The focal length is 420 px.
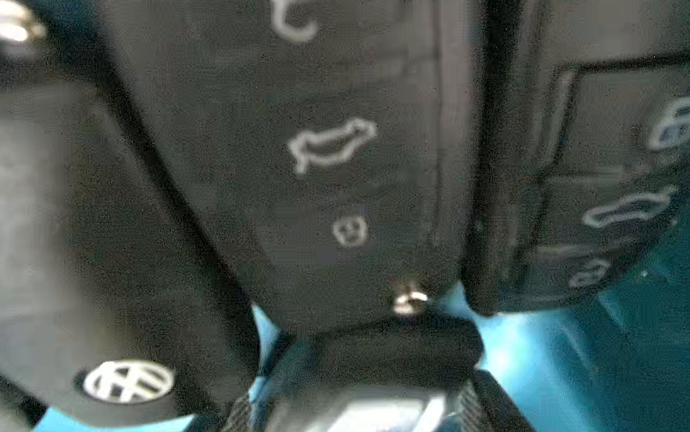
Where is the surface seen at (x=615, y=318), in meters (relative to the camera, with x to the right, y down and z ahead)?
(0.051, 0.018, 0.081)

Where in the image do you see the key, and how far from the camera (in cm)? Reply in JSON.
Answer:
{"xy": [347, 422], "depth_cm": 7.4}

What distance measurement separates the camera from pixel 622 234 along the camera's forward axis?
5.4 centimetres

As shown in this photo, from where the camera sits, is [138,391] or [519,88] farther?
[138,391]

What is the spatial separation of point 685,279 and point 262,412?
0.249ft

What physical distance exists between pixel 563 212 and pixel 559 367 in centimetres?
6.3

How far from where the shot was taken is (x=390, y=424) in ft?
0.253

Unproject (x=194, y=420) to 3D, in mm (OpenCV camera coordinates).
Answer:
(-27, 34, 82)

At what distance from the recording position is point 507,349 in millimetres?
107

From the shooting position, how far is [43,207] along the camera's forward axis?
0.135 ft

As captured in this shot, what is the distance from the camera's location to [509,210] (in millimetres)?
51

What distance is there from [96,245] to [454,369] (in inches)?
2.20

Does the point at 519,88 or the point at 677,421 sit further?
the point at 677,421

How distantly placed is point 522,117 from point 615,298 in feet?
0.184

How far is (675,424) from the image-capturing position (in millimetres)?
74

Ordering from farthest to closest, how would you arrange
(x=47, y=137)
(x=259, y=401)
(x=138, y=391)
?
(x=259, y=401) → (x=138, y=391) → (x=47, y=137)

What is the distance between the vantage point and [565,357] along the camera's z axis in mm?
97

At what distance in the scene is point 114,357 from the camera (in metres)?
0.059
